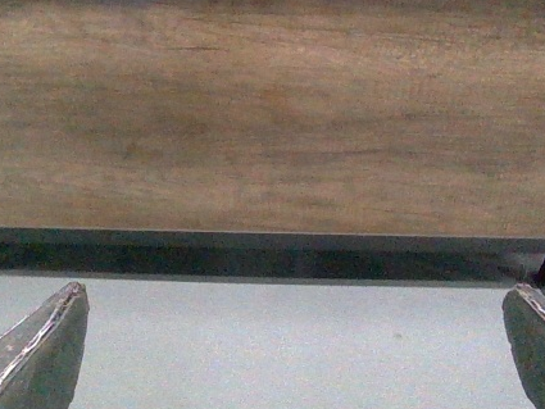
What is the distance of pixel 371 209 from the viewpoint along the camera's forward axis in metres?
0.771

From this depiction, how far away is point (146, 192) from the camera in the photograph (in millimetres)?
754

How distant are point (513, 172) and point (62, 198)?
661 mm

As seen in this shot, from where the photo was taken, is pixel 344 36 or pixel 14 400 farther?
pixel 344 36

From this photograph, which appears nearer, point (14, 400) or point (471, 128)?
point (14, 400)

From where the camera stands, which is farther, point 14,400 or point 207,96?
point 207,96

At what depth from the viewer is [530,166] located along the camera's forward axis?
73.0 cm

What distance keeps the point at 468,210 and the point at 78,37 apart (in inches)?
23.49

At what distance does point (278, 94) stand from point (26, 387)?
618 millimetres

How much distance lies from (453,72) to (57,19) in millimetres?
502

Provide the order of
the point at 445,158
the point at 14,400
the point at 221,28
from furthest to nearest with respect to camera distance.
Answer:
the point at 445,158 > the point at 221,28 > the point at 14,400

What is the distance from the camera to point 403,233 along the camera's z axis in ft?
2.607

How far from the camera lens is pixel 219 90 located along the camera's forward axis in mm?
664

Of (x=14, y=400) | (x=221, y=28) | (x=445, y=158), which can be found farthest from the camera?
(x=445, y=158)

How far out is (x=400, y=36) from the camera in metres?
0.628

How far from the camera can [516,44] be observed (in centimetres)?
63.4

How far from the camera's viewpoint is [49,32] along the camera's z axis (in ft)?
2.034

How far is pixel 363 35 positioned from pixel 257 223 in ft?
1.041

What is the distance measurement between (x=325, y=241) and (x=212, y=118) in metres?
0.263

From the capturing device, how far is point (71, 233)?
791mm

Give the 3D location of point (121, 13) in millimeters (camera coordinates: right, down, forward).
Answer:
(-185, -234, 609)

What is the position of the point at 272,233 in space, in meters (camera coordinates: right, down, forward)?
(-0.001, 0.046, 0.797)

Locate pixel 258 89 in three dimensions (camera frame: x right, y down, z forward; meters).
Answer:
(-0.019, -0.151, 0.664)
